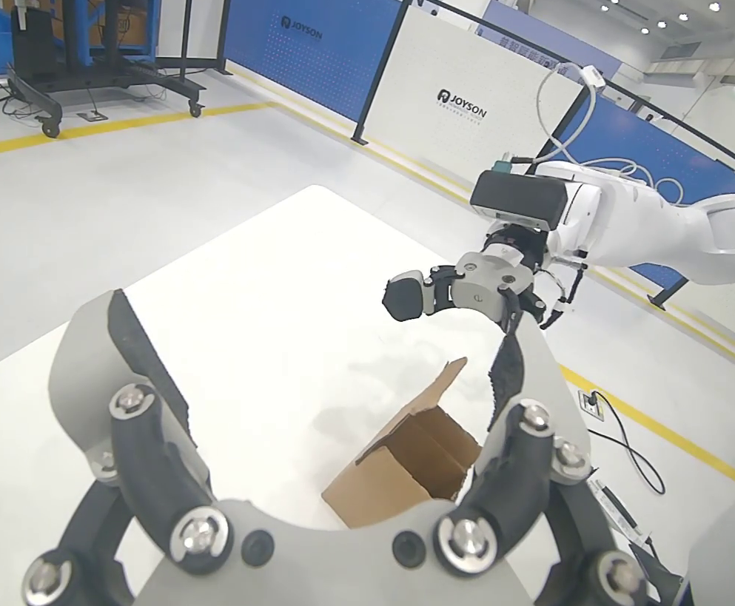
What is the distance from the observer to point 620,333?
7.789ft

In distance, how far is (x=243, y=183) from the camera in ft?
6.216

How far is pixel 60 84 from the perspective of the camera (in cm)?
162.1

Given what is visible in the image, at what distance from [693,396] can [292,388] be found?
268.9cm

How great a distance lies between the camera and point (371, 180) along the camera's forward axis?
2625 millimetres

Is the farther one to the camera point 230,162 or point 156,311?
point 230,162

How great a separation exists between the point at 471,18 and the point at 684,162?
1812 millimetres

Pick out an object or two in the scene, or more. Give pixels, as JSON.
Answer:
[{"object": "carton", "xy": [403, 472]}]

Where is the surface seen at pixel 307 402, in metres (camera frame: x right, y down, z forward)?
(-0.067, 0.111, 0.391)

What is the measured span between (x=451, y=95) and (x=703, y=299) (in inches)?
107.06

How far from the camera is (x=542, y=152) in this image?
107.78 inches

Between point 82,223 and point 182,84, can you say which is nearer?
point 82,223

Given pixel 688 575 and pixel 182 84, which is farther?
pixel 182 84

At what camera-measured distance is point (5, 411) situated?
25.2 cm

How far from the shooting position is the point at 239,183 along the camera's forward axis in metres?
1.877

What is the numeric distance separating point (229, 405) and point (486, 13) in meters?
4.596

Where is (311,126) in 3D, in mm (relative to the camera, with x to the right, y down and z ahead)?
(-485, -1535, 3005)

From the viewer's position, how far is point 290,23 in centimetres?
283.1
